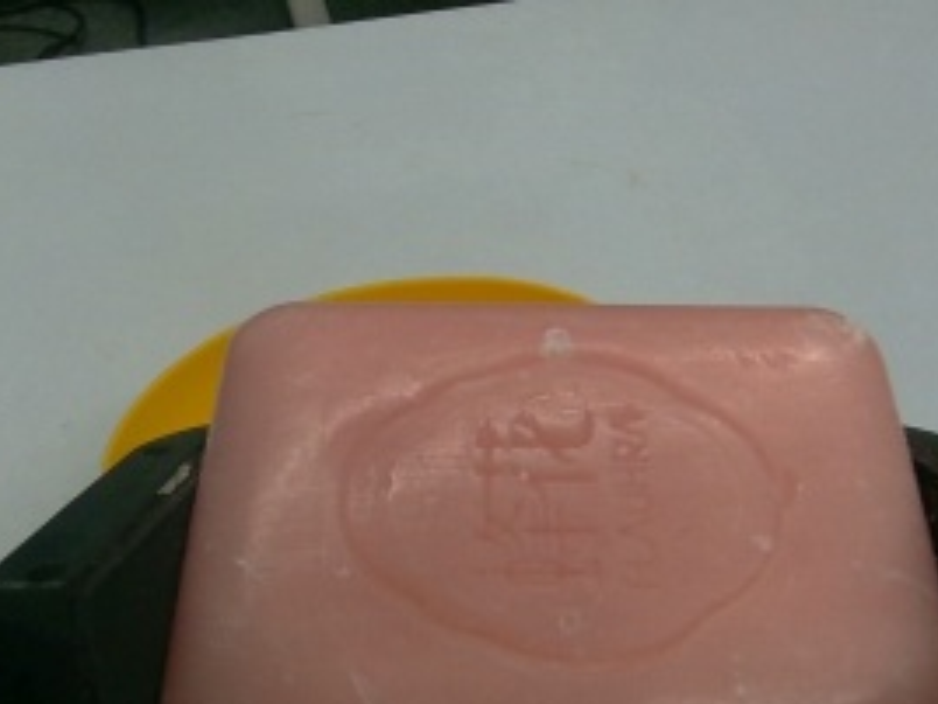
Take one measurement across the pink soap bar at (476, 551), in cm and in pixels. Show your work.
Physical size ≈ 7.3 cm
Edges: (191, 550), (933, 555)
Size in the image = √((933 - 191)² + (555 - 550)²) = 742 px
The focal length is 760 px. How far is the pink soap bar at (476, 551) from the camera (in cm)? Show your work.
Distance from the camera = focal length × physical size / size in the image = 760 × 7.3 / 742 = 7.5 cm
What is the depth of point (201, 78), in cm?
30.7
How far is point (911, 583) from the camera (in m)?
0.073
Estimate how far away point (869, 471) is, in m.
0.077
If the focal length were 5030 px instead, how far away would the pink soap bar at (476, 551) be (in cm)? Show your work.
Distance from the camera = focal length × physical size / size in the image = 5030 × 7.3 / 742 = 49.5 cm
